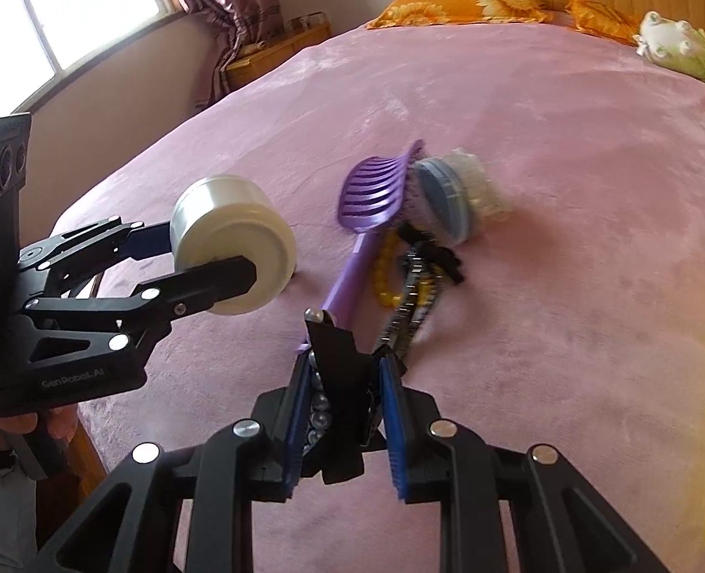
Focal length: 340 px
Figure out whether the point at (292, 557) or the point at (222, 138) is nearer the camera.
point at (292, 557)
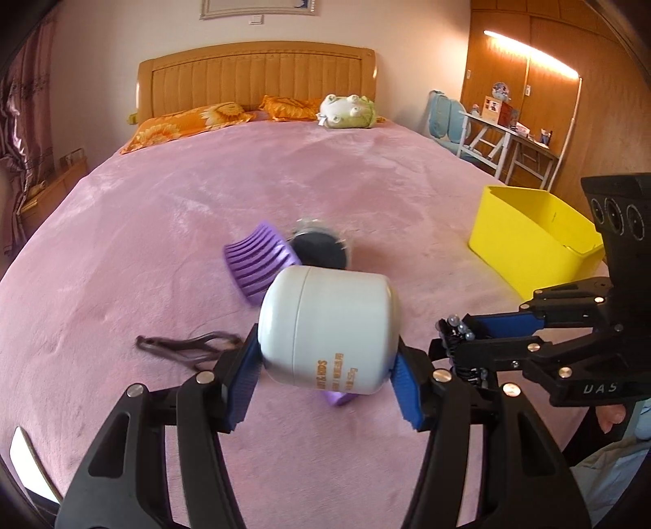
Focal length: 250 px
Figure out whether the point at (485, 235) or the point at (370, 128) is nearer the camera.
point at (485, 235)
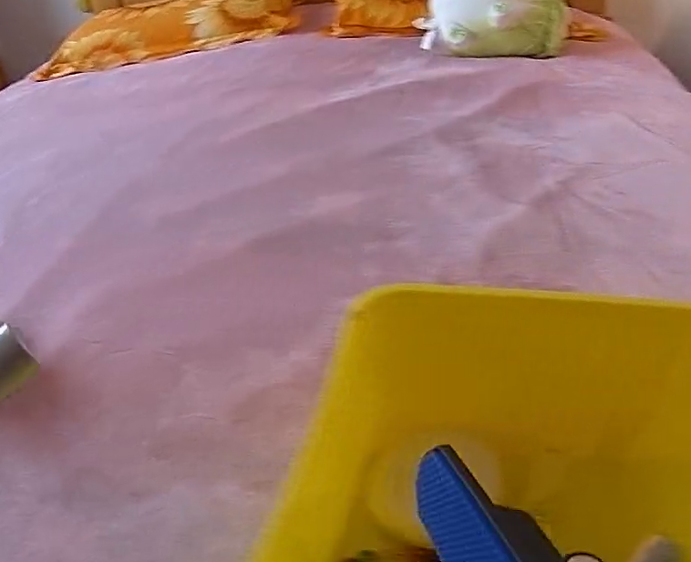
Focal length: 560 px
Figure out whether the point at (645, 28) or the point at (161, 327) is nearer the camera.
point at (161, 327)
